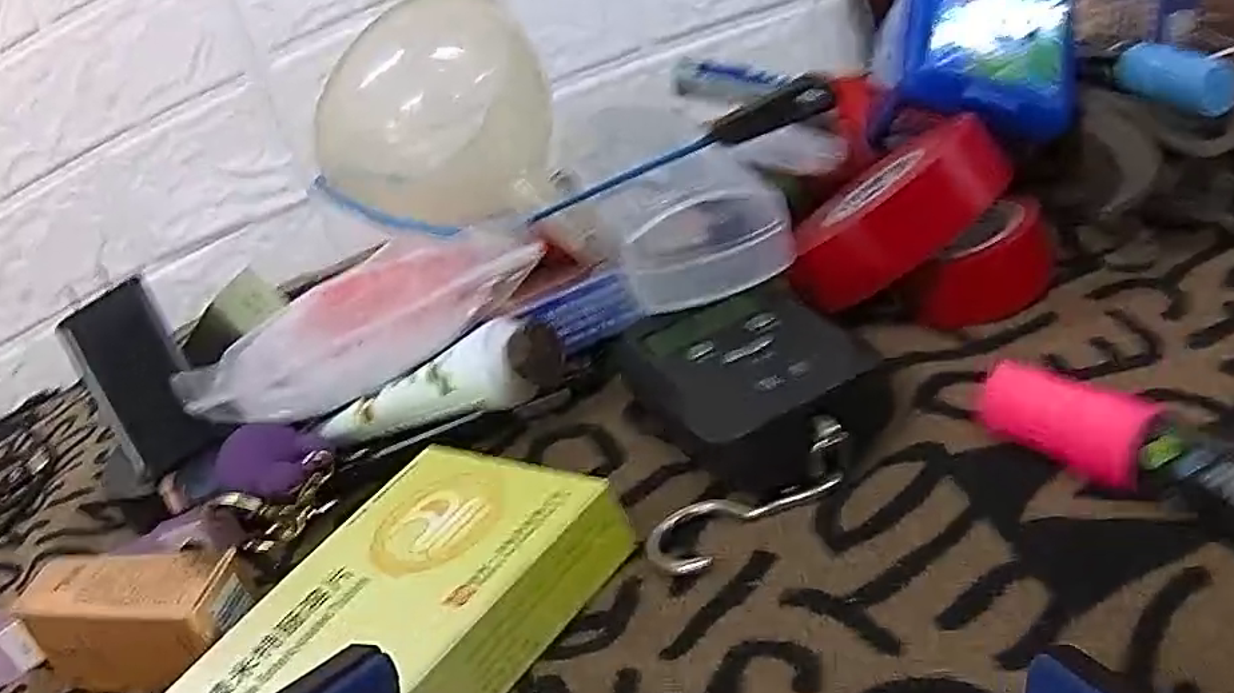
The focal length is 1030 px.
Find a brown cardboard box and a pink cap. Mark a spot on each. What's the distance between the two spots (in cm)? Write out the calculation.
Brown cardboard box: at (118, 622), depth ≈ 20.2 cm
Pink cap: at (1082, 423), depth ≈ 19.0 cm
Gap in the image plane ≈ 21.0 cm
Depth gap = 20.2 - 19.0 = 1.2 cm
Straight-line distance = sqrt(gap in the image plane^2 + depth gap^2) = sqrt(21.0^2 + 1.2^2) = 21.0 cm
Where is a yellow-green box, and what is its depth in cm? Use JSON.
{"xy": [473, 557], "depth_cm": 19.6}
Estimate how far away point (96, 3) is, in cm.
37.9
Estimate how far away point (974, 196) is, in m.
0.243
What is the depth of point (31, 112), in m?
0.390
